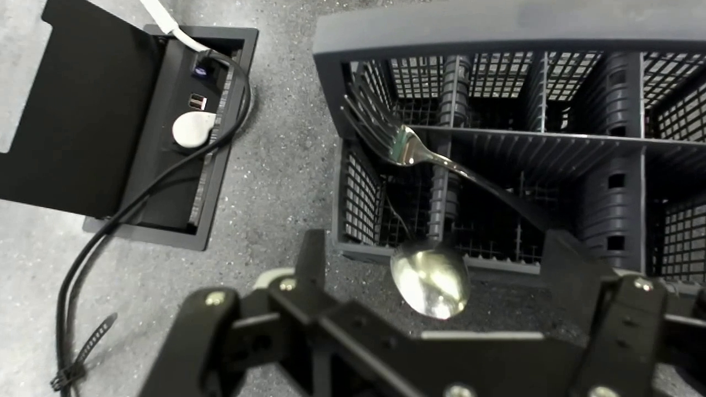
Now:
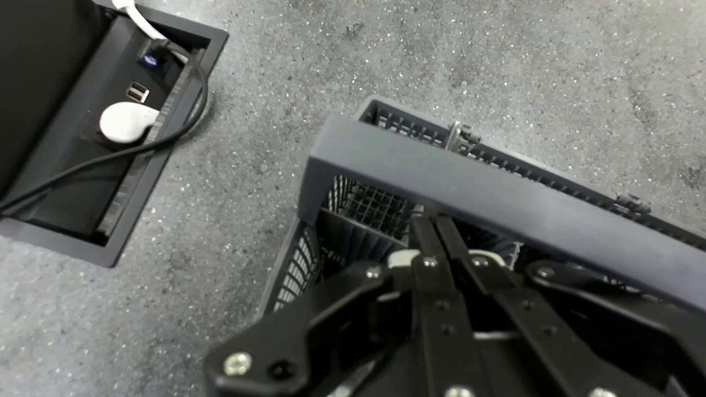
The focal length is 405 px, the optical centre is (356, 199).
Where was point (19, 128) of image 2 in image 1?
[117, 152]
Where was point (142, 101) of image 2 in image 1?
[202, 109]
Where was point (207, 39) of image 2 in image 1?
[241, 40]
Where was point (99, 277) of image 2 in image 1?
[196, 260]
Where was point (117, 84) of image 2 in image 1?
[180, 98]
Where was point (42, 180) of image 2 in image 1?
[141, 190]
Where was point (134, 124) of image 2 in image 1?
[199, 129]
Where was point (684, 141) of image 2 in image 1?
out of view
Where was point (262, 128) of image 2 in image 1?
[301, 108]
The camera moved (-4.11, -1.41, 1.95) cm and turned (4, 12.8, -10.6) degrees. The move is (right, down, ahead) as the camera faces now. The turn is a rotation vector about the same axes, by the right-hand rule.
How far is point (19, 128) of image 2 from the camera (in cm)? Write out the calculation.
In image 1: (117, 152)
Lens distortion: small
Without the rotation = (117, 152) rotated by (-4, -12.8, 10.6) degrees = (-9, 115)
Disparity in x = -9 − 19 = -28 px
Pixels from centre = -9 − 356 = -365 px
Depth = (focal length × move right − pixels from centre × move ahead) / disparity = (405 × (-4.11) − (-365) × 1.95) / (-28) = (-1664.55 − (-711.75)) / (-28) = -952.8 / (-28) = 34.0 cm
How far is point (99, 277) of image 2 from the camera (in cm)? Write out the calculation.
In image 1: (196, 260)
Lens distortion: small
Without the rotation = (196, 260) rotated by (-4, -12.8, 10.6) degrees = (64, 255)
Disparity in x = 64 − 99 = -35 px
Pixels from centre = 64 − 356 = -292 px
Depth = (focal length × move right − pixels from centre × move ahead) / disparity = (405 × (-4.11) − (-292) × 1.95) / (-35) = (-1664.55 − (-569.4)) / (-35) = -1095.15 / (-35) = 31.3 cm
